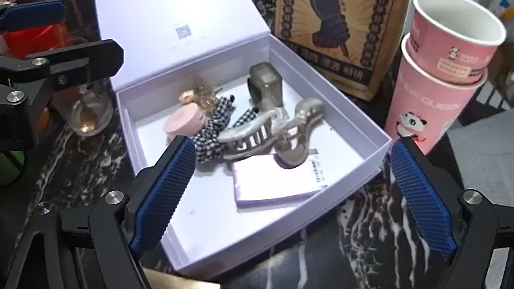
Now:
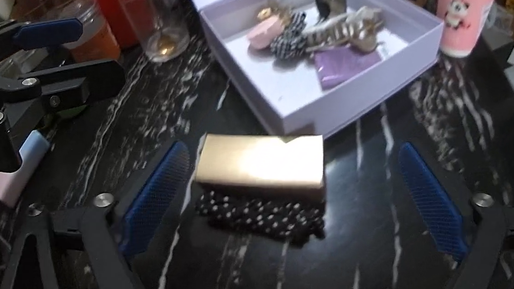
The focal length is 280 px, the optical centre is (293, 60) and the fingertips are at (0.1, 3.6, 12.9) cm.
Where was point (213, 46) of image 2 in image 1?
[126, 135]
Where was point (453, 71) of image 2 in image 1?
[397, 187]
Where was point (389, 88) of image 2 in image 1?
[313, 214]
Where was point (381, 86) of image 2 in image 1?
[303, 217]
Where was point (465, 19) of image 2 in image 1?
[420, 134]
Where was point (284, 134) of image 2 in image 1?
[184, 274]
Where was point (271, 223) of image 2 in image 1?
out of view
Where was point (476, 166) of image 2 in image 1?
out of view
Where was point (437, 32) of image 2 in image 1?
[381, 152]
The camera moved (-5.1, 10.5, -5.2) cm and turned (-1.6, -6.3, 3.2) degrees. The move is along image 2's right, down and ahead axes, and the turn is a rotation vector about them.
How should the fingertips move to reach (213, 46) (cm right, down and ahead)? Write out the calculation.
Same point in image 1: (126, 135)
Lens distortion: too large to triangulate
Depth ≈ 36.8 cm
Right of the camera ≈ -11.0 cm
Down from the camera ≈ -1.9 cm
From the fingertips = (right, down, depth) - fingertips = (-11.0, -1.9, 36.8) - (0.1, 3.6, 12.9) = (-11.1, -5.5, 23.9) cm
Between the fingers? no
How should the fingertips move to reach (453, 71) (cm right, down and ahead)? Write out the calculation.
Same point in image 1: (397, 187)
Lens distortion: too large to triangulate
Depth ≈ 30.6 cm
Right of the camera ≈ 19.9 cm
Down from the camera ≈ 1.3 cm
From the fingertips = (right, down, depth) - fingertips = (19.9, 1.3, 30.6) - (0.1, 3.6, 12.9) = (19.8, -2.3, 17.7) cm
Between the fingers? no
